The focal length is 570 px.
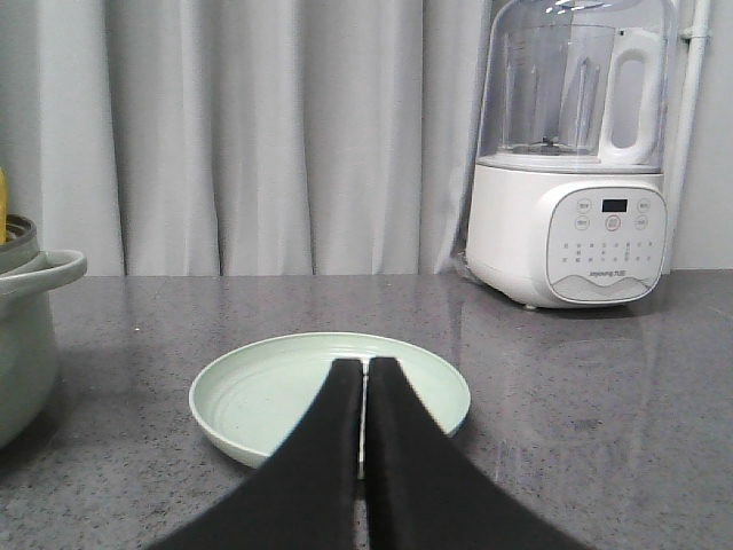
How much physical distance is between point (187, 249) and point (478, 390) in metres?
0.477

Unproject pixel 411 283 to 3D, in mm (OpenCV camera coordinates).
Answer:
(61, 37, 794)

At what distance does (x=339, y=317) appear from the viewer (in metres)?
0.649

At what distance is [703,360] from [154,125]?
2.295ft

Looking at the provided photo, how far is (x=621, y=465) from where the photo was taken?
0.382 meters

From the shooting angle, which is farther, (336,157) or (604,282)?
(336,157)

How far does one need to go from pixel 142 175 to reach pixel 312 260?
0.843 feet

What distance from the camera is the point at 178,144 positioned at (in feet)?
2.495

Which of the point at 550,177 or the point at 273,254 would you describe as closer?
the point at 550,177

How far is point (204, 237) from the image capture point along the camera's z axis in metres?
0.786

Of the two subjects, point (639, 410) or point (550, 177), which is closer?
point (639, 410)

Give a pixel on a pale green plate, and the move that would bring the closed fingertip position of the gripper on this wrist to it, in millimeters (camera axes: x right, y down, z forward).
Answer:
[284, 387], offset (-67, 75, 335)

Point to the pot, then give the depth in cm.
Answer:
(24, 332), 35.5 cm

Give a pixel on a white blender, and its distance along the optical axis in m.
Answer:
(574, 160), 0.666 m

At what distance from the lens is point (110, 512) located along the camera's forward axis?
320mm

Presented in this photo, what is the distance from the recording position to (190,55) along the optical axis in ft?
2.354

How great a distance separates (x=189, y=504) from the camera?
1.075ft

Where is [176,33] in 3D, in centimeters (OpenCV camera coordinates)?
(-24.4, -28.5, 72.9)

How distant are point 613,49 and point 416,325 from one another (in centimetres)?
39.4

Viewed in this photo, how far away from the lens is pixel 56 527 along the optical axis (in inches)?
12.10
